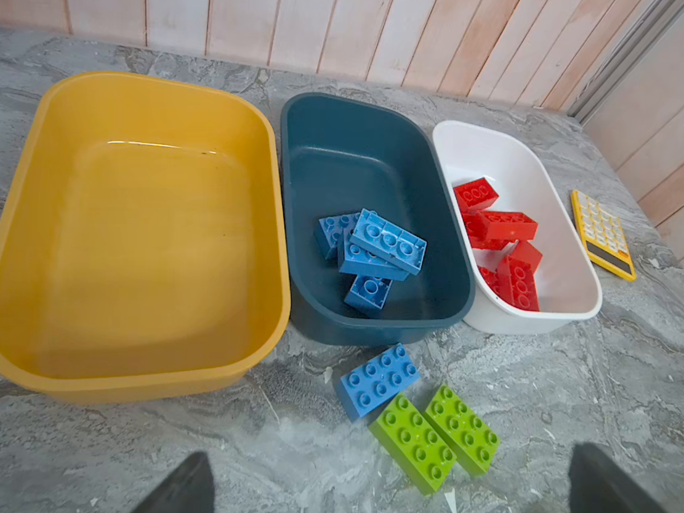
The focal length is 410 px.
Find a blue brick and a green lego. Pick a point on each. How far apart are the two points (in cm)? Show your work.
Blue brick: pixel (389, 372), depth ~ 33.8 cm
Green lego: pixel (410, 439), depth ~ 31.0 cm
Gap across the image ~ 4.1 cm
Depth gap = 33.8 - 31.0 = 2.8 cm
Straight-line distance = sqrt(gap across the image**2 + depth gap**2) = sqrt(4.1**2 + 2.8**2) = 5.0 cm
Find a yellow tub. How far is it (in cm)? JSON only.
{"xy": [130, 303], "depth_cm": 30.4}
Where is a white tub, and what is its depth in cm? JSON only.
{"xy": [475, 151], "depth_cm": 54.1}
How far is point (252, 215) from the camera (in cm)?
38.2
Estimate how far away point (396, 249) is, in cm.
36.1
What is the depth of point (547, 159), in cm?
68.6
